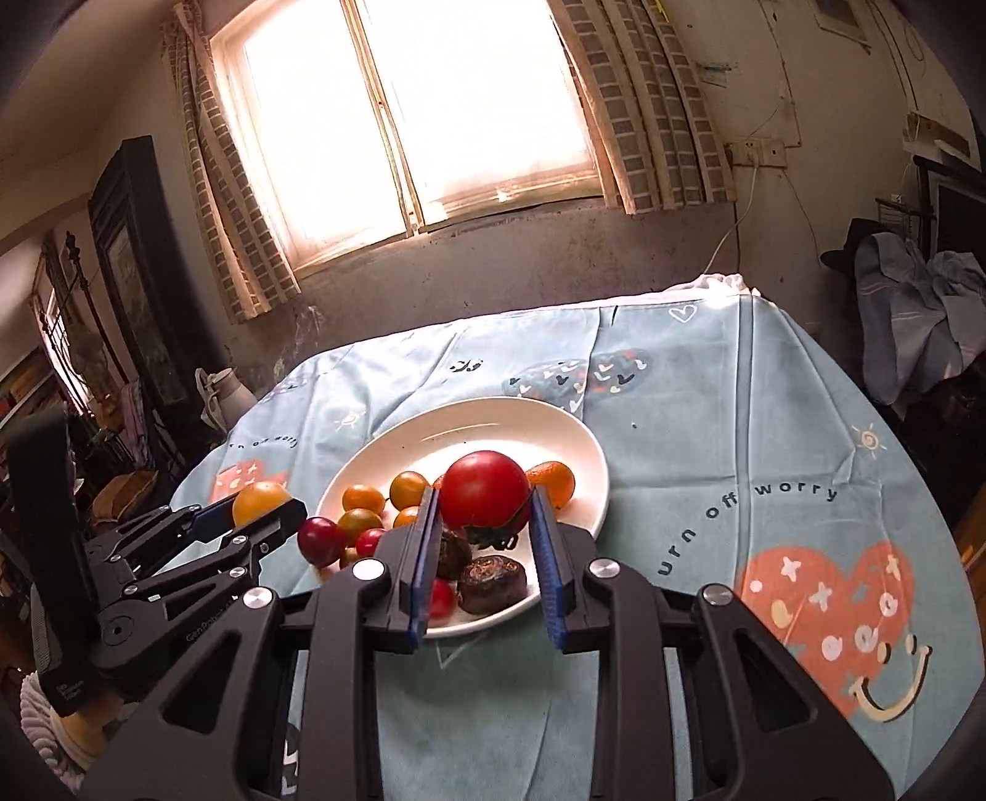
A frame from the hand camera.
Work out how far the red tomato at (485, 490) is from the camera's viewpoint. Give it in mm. 109
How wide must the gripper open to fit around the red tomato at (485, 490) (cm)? 3
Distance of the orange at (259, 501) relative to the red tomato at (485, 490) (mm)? 141
